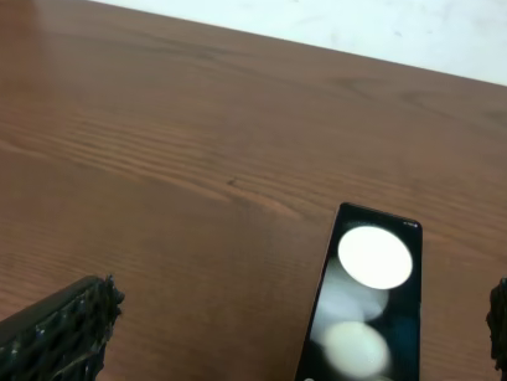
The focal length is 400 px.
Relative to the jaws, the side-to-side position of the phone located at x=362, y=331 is 1.4 inches right.
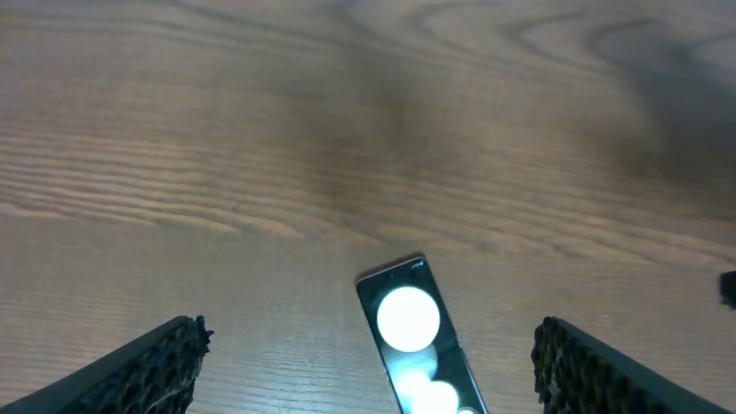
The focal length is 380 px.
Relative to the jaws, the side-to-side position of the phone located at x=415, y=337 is 1.6 inches right.
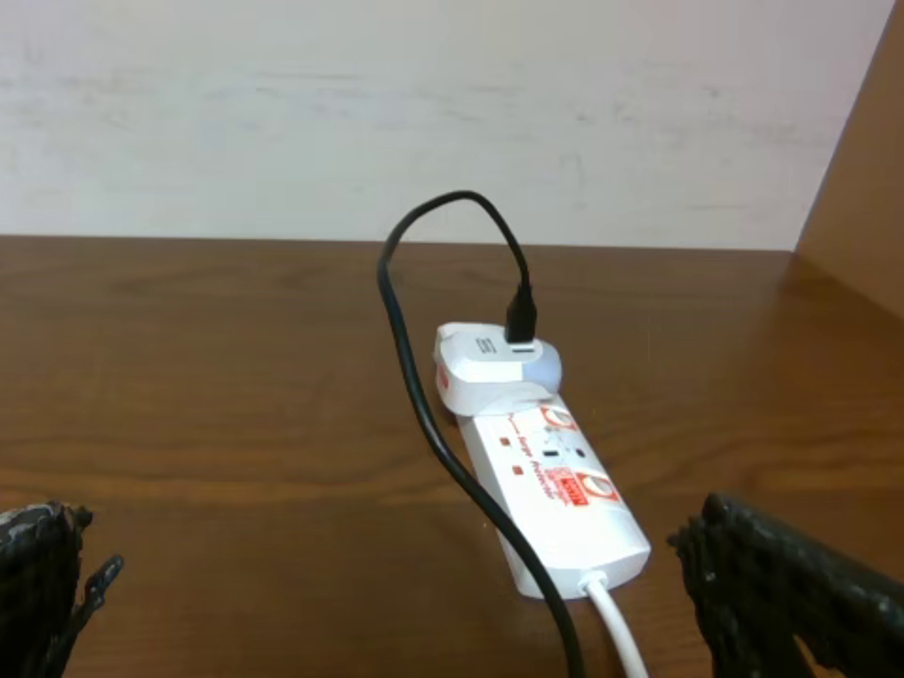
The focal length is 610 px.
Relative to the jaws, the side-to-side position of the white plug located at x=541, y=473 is 3.4 inches right.
